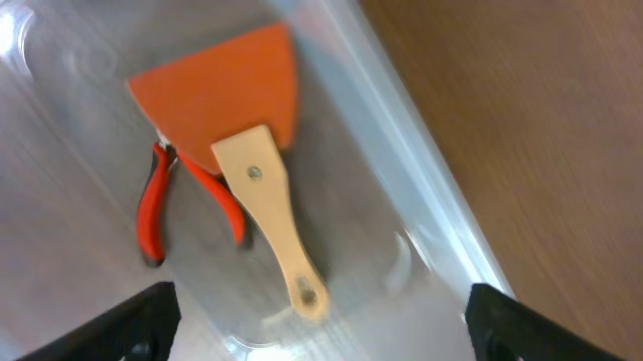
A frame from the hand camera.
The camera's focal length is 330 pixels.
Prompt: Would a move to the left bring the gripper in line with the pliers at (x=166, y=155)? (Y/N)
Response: Y

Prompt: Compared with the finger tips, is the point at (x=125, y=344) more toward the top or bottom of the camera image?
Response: bottom

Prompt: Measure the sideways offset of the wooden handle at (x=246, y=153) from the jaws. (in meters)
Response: left by 0.043 m

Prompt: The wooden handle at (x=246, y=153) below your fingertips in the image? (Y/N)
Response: N

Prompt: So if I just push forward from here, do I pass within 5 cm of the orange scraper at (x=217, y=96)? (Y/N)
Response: N

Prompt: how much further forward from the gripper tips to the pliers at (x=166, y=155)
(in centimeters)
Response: 12.4 cm

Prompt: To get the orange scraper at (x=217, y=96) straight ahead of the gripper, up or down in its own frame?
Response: up

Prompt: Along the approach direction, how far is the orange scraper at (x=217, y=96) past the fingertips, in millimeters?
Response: 125 mm

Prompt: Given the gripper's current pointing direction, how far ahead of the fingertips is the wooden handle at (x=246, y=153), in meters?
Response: 0.110 m

